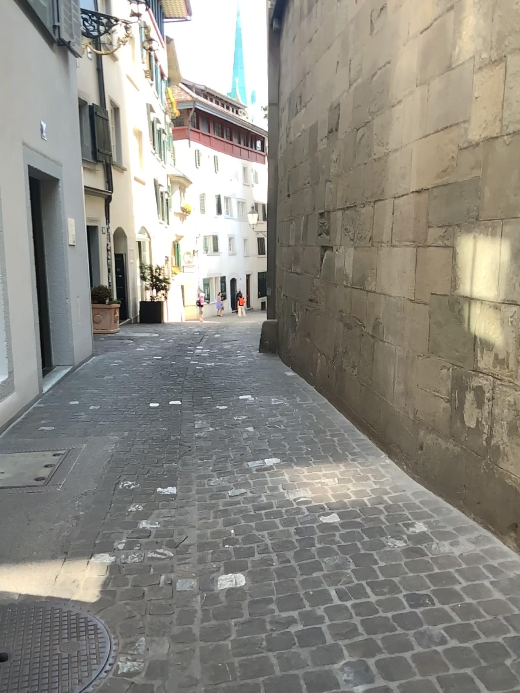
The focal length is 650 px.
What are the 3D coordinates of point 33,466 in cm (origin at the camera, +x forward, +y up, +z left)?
(400, -73, 138)

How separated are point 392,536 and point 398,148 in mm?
2225

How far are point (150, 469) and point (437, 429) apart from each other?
173 centimetres

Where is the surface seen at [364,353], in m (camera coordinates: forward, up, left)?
(4.52, -0.05, -0.73)

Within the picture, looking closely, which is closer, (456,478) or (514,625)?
(514,625)

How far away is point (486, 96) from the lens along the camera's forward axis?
9.18 ft

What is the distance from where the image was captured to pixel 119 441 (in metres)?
4.55

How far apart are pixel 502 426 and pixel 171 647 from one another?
1.60 m

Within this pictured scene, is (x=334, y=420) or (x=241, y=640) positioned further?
(x=334, y=420)

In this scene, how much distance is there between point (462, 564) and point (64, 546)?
1734mm

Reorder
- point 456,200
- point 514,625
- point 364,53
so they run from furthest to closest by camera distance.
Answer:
1. point 364,53
2. point 456,200
3. point 514,625

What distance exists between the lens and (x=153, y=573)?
8.91 ft

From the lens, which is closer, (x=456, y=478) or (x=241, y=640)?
(x=241, y=640)

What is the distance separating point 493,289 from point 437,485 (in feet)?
3.65

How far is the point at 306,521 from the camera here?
3124 millimetres

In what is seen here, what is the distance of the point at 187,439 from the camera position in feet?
15.2

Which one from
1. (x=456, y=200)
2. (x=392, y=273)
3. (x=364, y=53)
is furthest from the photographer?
(x=364, y=53)

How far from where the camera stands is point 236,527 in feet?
10.2

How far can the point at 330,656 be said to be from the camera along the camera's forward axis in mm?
2118

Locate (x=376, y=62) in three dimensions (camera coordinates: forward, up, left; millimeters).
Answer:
(4230, 1871, -769)

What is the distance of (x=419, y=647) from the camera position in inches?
84.0

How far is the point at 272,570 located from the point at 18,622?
3.20 feet

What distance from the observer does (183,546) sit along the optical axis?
2.96 metres
